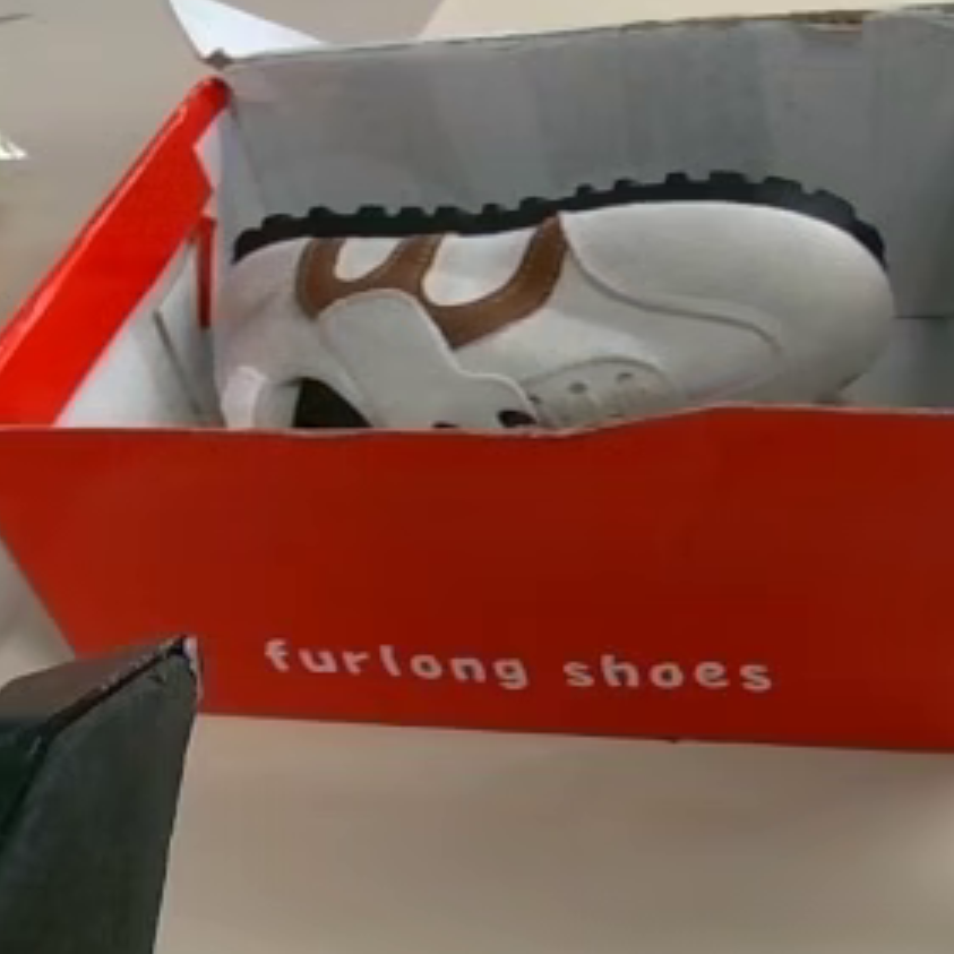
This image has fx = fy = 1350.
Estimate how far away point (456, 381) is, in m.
0.28
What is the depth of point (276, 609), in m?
0.26
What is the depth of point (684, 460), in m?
0.21
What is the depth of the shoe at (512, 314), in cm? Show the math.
True span ≈ 14.5 cm
Endpoints: (213, 344), (882, 277)
Apparent span = sqrt((882 - 213)^2 + (344 - 277)^2) = 672 px
Distance = focal length * true span / apparent span = 1350 * 14.5 / 672 = 29.1 cm
